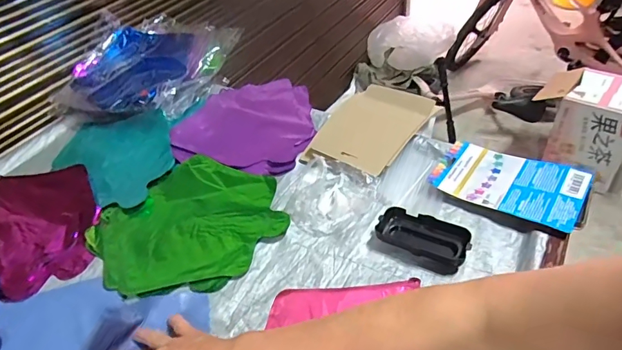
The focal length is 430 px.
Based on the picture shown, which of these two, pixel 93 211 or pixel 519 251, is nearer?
pixel 519 251

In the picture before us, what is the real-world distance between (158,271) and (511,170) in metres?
0.489

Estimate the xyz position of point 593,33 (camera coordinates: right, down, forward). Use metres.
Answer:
(1.140, -0.572, 1.717)

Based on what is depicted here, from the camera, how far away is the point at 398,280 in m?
0.500

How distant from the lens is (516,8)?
235.2 centimetres

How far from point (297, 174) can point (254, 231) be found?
12.5cm

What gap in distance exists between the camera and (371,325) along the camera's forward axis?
35.2 centimetres

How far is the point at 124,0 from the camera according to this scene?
3.994 feet

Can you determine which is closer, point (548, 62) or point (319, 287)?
point (319, 287)

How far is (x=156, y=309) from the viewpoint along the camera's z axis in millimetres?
503

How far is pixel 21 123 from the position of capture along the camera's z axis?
813mm

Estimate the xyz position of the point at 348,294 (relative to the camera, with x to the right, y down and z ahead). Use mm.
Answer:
(44, 138, 494)

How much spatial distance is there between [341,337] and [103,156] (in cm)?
56.0

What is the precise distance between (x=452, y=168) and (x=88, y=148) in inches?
24.29

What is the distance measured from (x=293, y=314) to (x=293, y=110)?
15.36 inches

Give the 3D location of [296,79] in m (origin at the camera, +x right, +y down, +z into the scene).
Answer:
(-0.079, -0.521, 2.326)

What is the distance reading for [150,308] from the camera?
50.3 centimetres

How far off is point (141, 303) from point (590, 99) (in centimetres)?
144.0

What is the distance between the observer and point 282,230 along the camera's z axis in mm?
557

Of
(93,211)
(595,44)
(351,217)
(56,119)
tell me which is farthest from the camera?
(595,44)

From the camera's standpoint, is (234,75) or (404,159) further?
(234,75)

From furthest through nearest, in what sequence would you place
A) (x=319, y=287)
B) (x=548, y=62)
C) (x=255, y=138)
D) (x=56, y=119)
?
1. (x=548, y=62)
2. (x=56, y=119)
3. (x=255, y=138)
4. (x=319, y=287)

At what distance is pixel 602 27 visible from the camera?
1692mm
